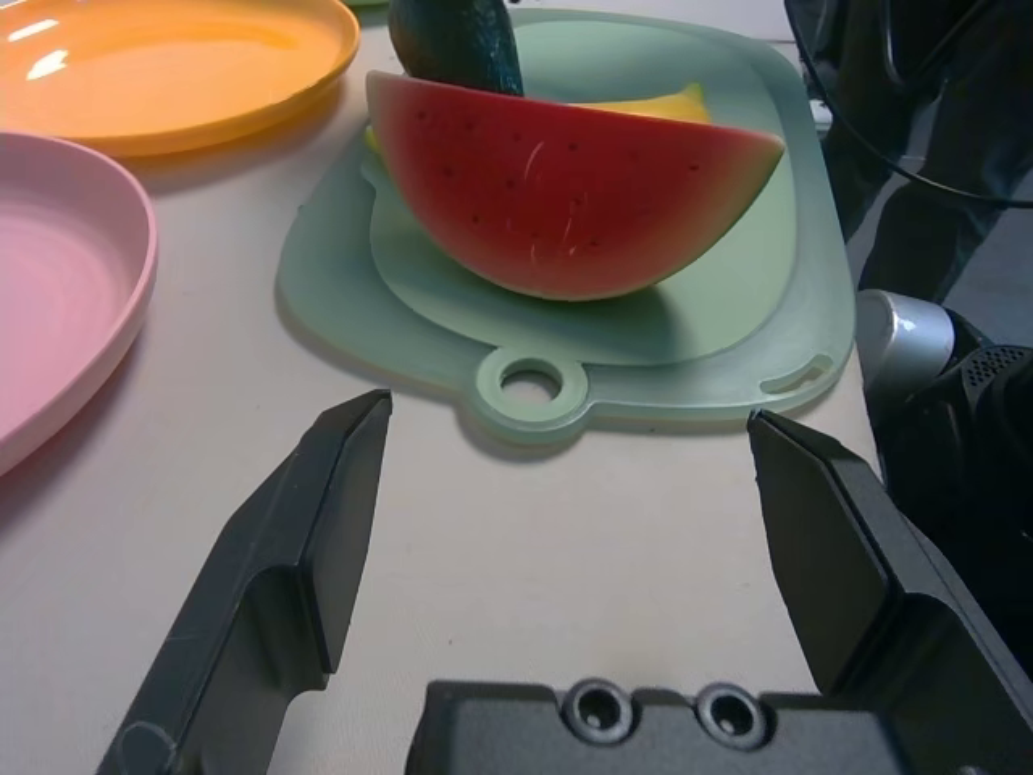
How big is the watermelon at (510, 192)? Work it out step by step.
True span ≈ 11.7 cm
Opposite edges: (390, 174), (730, 227)
Apparent span = √((730 − 390)² + (227 − 174)²) = 344 px
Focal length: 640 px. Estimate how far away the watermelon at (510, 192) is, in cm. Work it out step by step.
Depth = focal length × true span / apparent span = 640 × 11.7 / 344 = 21.8 cm
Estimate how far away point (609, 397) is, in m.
0.201
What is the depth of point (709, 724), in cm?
5.8
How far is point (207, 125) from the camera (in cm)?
28.0
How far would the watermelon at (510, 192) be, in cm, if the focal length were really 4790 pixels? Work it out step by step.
Depth = focal length × true span / apparent span = 4790 × 11.7 / 344 = 162.9 cm
